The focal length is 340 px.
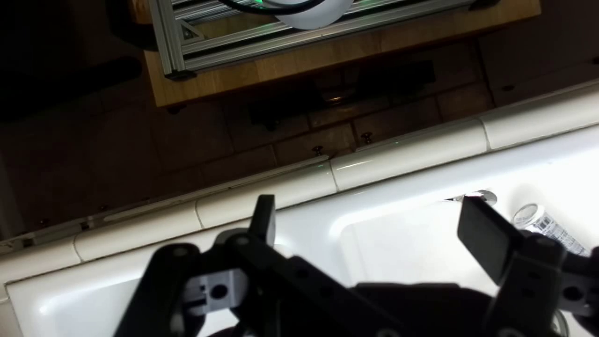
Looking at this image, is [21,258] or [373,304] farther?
[21,258]

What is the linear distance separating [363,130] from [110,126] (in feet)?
3.264

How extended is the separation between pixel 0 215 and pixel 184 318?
5.751 feet

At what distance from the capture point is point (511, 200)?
56.3 centimetres

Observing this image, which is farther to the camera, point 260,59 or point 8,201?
point 8,201

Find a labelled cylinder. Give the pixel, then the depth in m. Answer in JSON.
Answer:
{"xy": [550, 226], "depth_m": 0.534}

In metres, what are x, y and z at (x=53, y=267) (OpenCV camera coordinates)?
(-0.287, 0.112, 0.397)

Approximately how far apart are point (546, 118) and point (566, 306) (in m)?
0.273

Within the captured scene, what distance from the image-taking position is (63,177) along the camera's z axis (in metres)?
1.411

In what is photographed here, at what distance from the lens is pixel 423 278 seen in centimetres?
60.7

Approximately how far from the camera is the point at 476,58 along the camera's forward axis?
1.220 m

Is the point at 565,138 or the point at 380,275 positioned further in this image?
the point at 380,275

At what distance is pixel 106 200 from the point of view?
4.602 feet

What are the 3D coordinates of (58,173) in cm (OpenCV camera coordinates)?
(-100.0, 1.4, 141.1)

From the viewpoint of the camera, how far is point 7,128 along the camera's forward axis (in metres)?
1.406

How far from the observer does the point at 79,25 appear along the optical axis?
1362 millimetres

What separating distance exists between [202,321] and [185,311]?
2.0cm

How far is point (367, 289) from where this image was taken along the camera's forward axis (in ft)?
0.309
